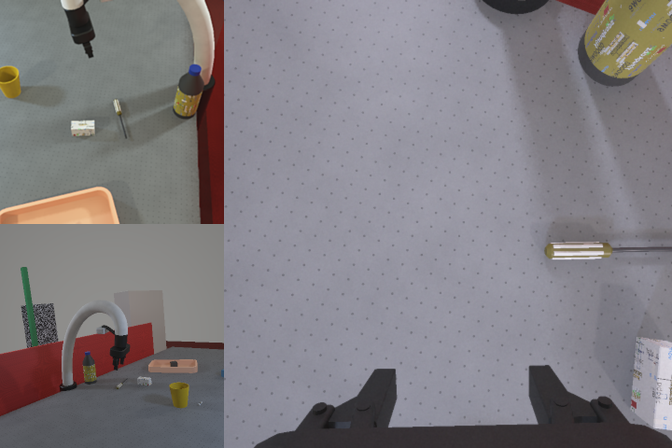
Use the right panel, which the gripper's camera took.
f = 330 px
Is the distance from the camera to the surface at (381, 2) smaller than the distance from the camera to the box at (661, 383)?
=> No
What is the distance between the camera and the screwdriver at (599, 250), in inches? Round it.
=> 11in
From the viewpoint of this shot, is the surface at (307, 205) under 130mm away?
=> No
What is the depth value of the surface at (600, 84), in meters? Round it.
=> 0.31m
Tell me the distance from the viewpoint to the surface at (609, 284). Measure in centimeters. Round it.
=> 29cm
